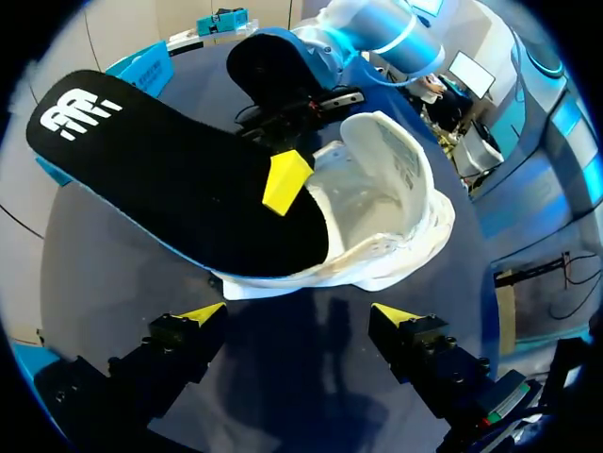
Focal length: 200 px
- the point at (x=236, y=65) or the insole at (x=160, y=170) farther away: point at (x=236, y=65)
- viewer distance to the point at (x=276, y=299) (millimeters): 195
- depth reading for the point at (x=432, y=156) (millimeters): 307
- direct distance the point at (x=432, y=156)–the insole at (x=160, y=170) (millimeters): 418
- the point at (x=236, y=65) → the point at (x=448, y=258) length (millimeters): 343
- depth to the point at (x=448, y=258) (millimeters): 230
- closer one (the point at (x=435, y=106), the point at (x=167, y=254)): point at (x=167, y=254)
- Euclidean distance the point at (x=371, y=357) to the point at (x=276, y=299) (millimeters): 125
